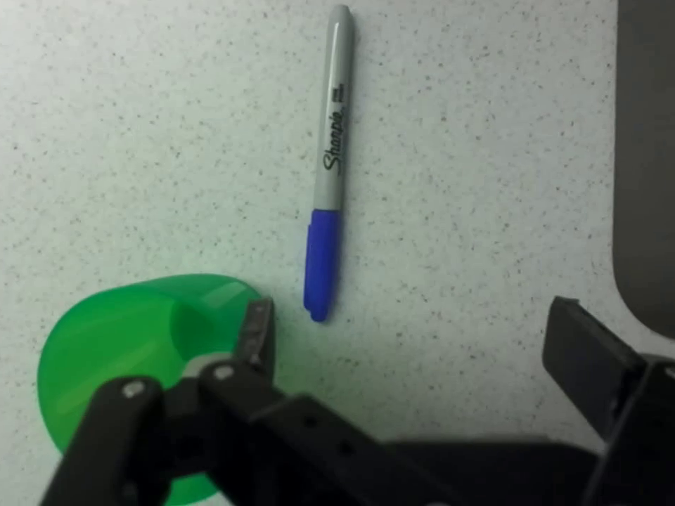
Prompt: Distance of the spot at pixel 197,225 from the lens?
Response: Approximately 23.8 cm.

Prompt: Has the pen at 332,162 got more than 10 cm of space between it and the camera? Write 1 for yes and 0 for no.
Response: 1

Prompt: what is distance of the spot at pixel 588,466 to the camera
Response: Approximately 9.1 cm.

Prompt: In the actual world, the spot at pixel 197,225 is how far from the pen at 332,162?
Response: Close to 7.0 cm.

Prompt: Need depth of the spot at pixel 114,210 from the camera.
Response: Looks like 23.8 cm.

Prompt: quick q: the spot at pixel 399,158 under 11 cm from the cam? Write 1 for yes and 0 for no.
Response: 0

